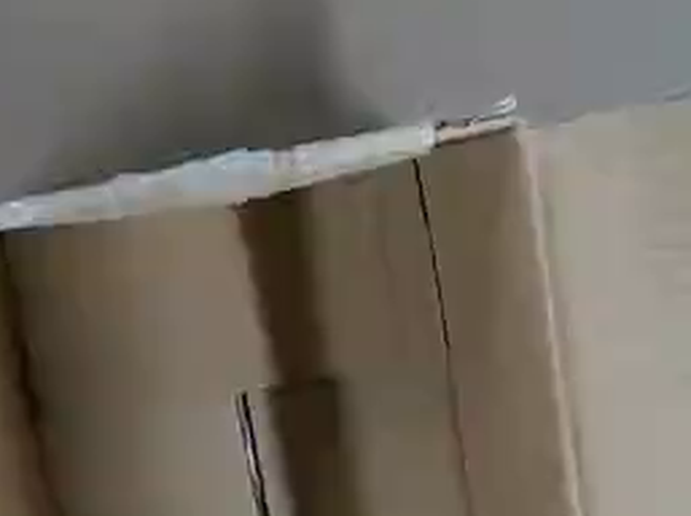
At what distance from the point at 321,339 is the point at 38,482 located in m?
0.170

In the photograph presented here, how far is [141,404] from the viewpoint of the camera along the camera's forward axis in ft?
1.827

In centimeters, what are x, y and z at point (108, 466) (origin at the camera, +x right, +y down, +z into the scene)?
(-13.1, 11.5, 55.7)

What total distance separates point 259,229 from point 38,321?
0.128 metres

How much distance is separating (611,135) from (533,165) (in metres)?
0.027

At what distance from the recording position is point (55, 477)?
0.553m

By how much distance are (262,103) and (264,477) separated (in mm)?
200

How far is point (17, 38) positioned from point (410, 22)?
0.201 metres

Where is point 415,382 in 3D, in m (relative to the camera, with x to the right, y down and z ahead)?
(0.037, 0.069, 0.575)

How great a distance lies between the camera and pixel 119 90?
1.795ft

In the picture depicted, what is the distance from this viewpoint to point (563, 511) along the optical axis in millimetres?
390

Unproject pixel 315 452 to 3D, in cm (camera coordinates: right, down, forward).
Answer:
(-1.7, 10.7, 57.0)

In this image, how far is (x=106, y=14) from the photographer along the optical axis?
54.4cm

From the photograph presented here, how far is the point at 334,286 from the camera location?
1.856 ft

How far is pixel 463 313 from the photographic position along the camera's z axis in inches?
20.47

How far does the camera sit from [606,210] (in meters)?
0.361

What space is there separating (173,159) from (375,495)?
0.214m

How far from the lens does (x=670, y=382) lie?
35.9cm
